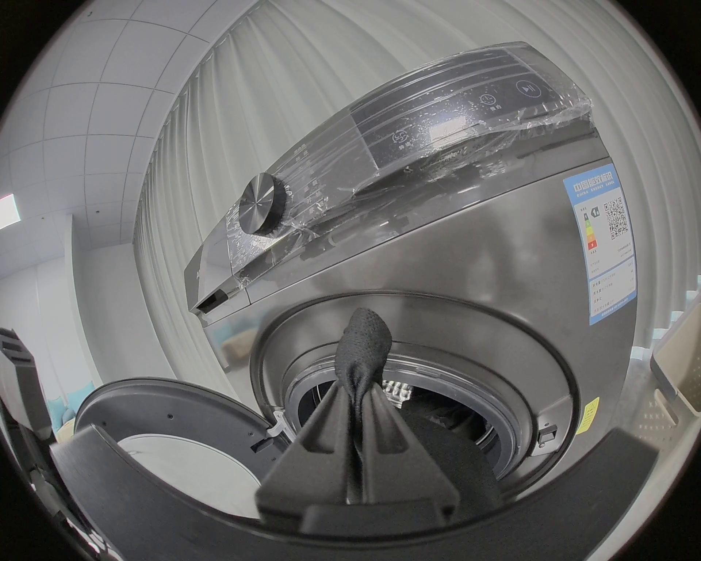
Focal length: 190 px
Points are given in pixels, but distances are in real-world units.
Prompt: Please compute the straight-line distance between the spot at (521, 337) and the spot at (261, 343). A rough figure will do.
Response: 11 inches.

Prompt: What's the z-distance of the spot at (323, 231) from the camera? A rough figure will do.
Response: 6 inches.

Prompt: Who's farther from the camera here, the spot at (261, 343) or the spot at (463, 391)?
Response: The spot at (261, 343).

